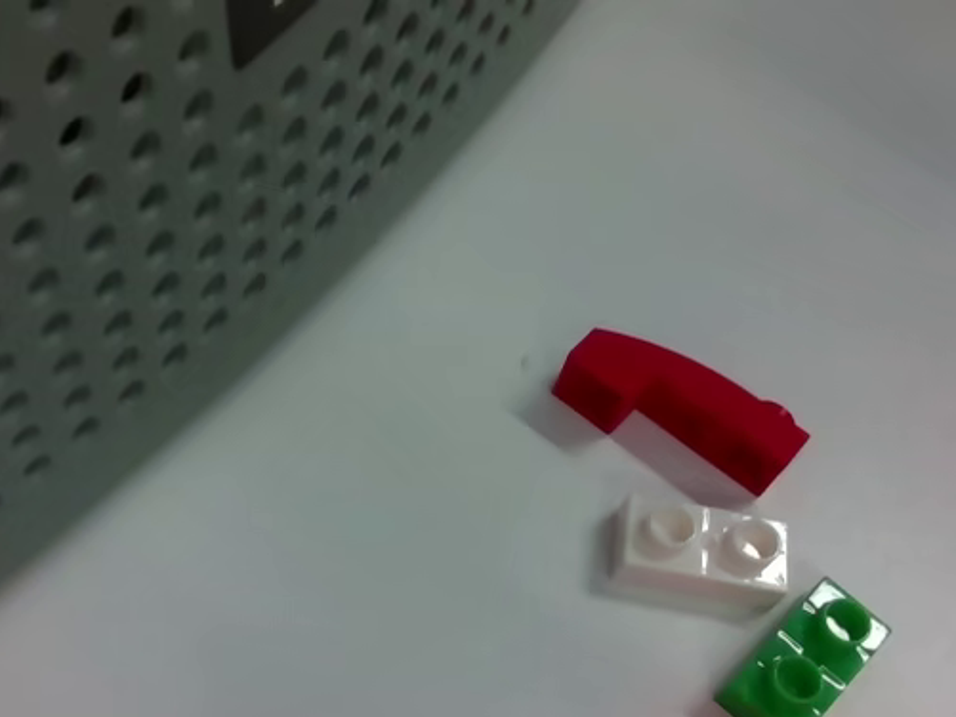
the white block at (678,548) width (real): 1.8 centimeters.
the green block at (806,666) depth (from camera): 21.4 centimeters.
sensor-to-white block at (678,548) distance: 22.3 centimeters.
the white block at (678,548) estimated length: 3.2 centimeters.
